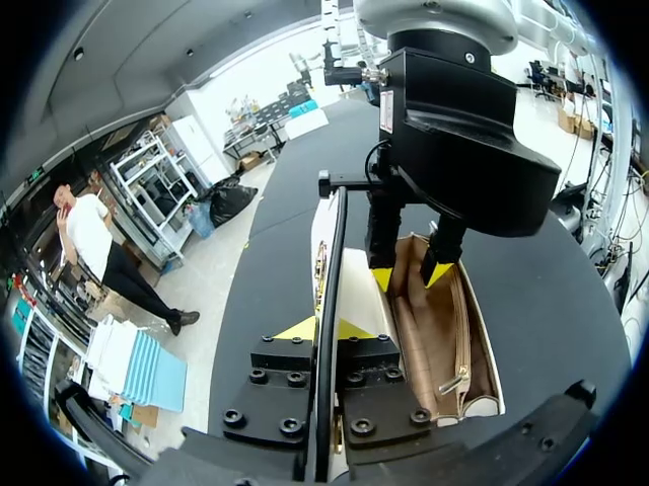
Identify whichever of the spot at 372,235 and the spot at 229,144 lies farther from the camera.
spot at 229,144
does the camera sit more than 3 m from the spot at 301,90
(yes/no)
yes
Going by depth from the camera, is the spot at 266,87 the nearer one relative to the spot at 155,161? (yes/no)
no
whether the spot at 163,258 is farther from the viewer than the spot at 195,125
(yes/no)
no
